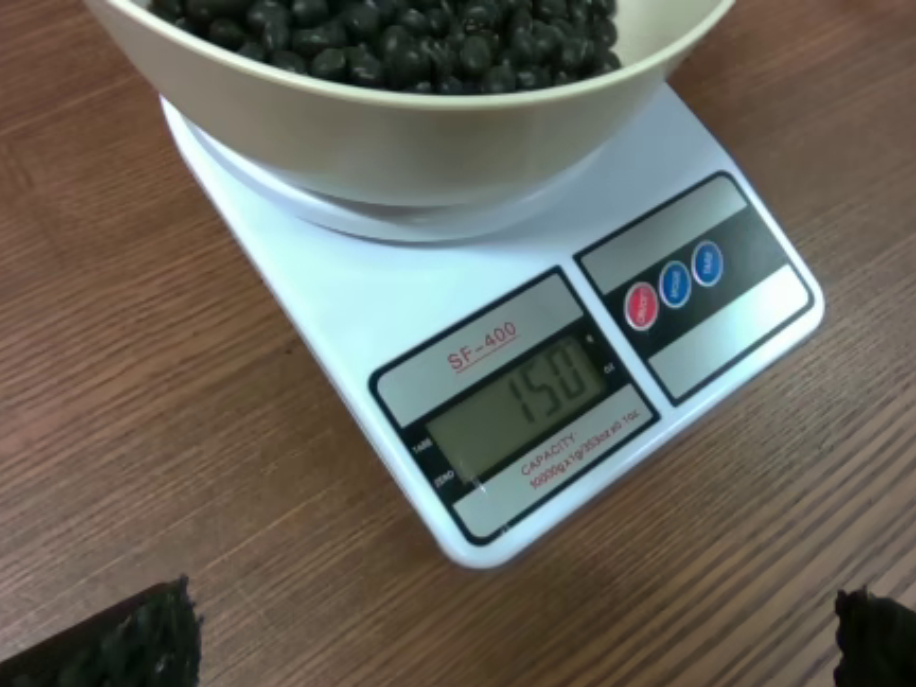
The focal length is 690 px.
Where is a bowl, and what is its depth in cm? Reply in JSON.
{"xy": [374, 147], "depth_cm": 13.6}
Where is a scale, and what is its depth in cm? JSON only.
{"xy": [529, 346], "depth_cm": 20.1}
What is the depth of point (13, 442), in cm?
18.6
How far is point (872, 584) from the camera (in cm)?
22.3
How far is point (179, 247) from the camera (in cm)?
21.2
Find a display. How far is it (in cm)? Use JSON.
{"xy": [548, 389], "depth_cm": 20.0}
